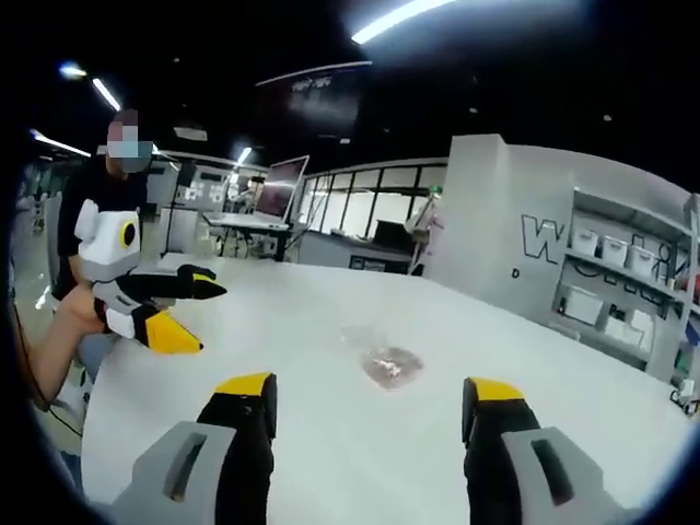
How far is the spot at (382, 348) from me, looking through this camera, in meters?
Estimated at 0.364 m.
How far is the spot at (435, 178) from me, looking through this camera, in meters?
Estimated at 3.927 m.
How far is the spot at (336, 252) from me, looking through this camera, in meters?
Estimated at 2.706 m.
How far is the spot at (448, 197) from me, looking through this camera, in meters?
Estimated at 2.922 m.
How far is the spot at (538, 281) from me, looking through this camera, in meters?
Estimated at 2.188 m.
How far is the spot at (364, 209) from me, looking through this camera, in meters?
Estimated at 4.976 m.
